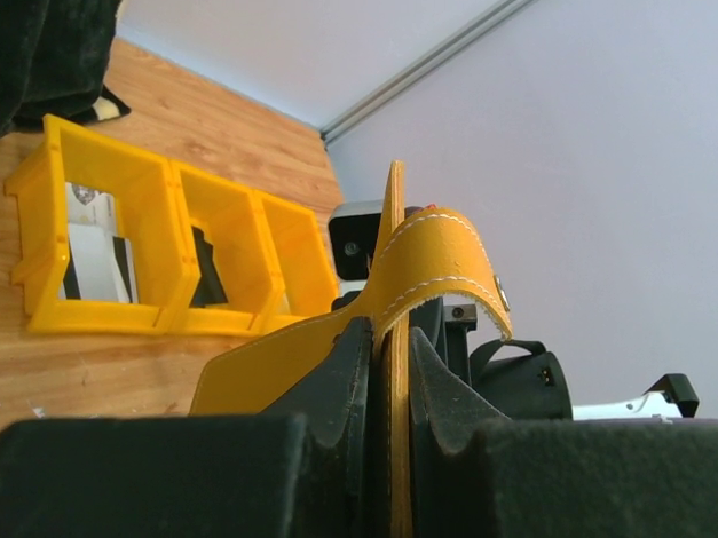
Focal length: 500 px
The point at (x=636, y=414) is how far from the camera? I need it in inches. 15.5
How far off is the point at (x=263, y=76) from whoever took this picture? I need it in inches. 34.5
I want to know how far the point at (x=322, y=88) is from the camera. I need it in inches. 38.3
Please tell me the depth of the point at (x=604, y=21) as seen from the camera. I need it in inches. 32.7
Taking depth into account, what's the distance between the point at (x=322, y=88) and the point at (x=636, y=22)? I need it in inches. 22.5
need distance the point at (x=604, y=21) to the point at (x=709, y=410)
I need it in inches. 26.6
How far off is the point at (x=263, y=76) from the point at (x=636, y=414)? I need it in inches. 30.5
